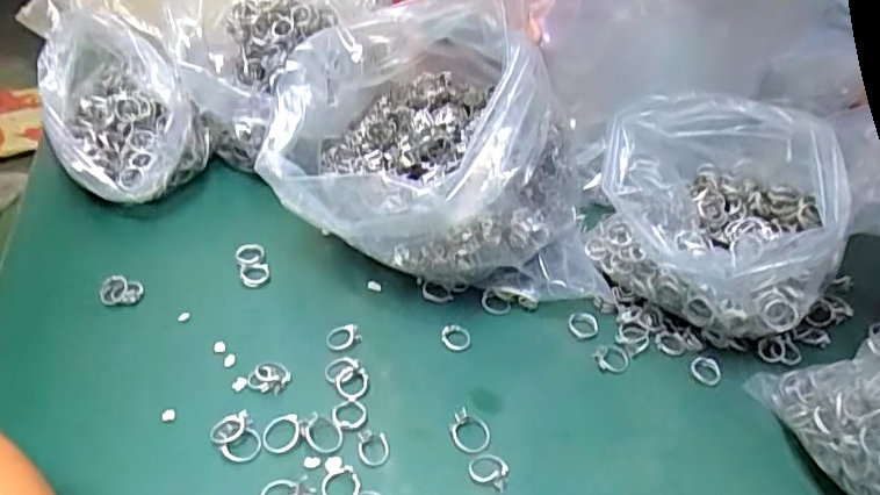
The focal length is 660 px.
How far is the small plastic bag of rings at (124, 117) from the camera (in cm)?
55.6
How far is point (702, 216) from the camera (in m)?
0.408
